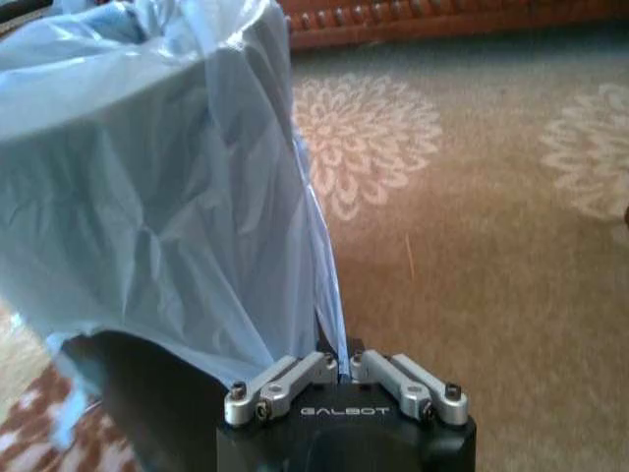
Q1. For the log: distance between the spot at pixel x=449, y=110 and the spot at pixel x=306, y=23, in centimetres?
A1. 33.9 centimetres

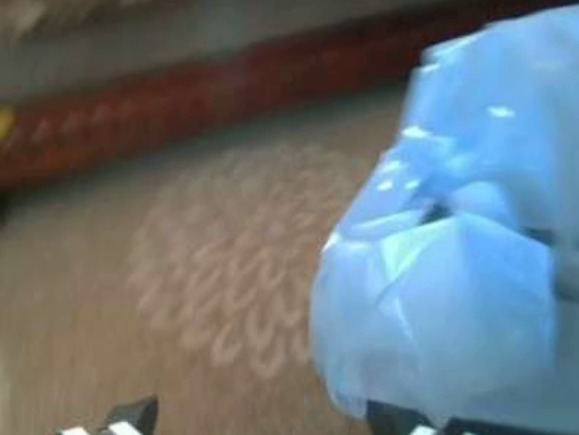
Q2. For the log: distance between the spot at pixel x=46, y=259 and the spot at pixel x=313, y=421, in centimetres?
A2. 44.9 centimetres

